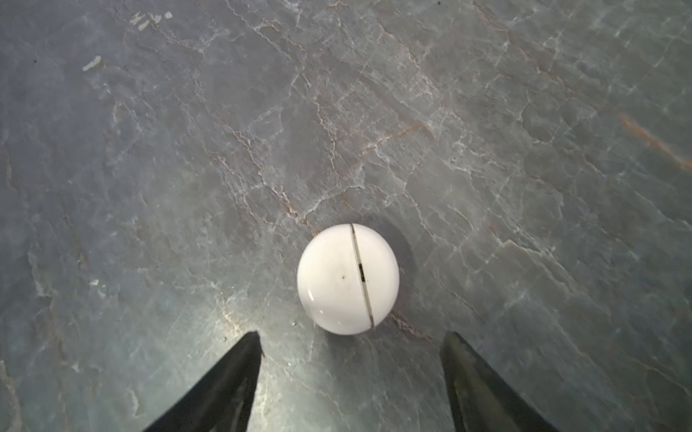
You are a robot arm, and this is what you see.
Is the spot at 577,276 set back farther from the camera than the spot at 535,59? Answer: nope
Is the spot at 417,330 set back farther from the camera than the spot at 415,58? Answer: nope
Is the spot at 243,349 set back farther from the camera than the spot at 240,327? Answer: nope
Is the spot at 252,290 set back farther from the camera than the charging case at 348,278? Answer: yep
